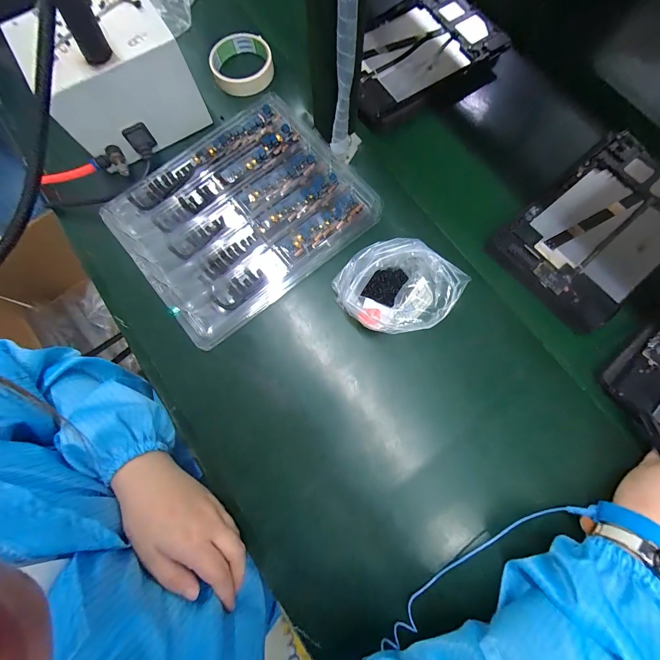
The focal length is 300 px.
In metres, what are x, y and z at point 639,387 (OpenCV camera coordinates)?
(0.335, 0.062, 0.321)

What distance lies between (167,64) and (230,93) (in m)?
0.122

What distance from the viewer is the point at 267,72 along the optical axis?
1.383ft

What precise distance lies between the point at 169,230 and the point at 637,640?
0.566 meters

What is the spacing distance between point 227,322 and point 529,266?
358 millimetres

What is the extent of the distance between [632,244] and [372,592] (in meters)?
0.486

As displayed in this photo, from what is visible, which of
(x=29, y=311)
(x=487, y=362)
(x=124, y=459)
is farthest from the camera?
(x=29, y=311)

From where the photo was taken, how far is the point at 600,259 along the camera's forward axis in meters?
0.347

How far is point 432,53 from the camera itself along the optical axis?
0.428 m

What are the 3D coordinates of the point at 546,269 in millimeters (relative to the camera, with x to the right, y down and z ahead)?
(250, -71, 344)

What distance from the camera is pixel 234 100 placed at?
1.480ft

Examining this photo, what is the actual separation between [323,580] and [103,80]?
1.885 ft

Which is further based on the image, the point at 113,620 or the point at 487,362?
the point at 487,362

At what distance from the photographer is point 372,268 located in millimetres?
303

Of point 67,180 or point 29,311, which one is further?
point 29,311

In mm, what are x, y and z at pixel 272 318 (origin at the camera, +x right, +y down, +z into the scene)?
(-69, -14, 356)

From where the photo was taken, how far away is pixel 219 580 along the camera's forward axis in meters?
0.252

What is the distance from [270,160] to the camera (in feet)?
1.243

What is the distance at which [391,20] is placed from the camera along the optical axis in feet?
1.445

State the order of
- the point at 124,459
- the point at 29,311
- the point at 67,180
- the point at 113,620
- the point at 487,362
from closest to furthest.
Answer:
1. the point at 113,620
2. the point at 124,459
3. the point at 487,362
4. the point at 67,180
5. the point at 29,311

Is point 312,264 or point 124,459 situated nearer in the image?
point 124,459

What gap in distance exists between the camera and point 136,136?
14.79 inches

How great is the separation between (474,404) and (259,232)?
32.0cm
